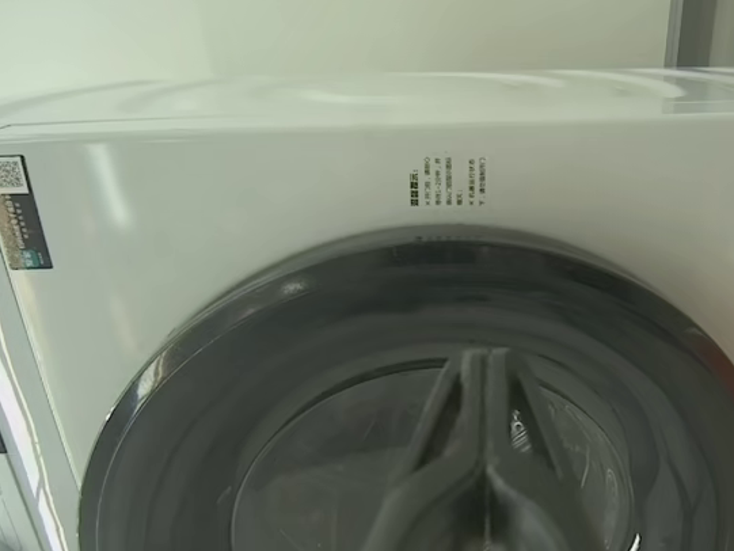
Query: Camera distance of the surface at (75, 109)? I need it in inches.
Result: 21.4 inches.
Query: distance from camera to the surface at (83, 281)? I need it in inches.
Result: 17.7 inches.
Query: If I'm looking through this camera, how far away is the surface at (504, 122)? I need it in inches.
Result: 16.1 inches.
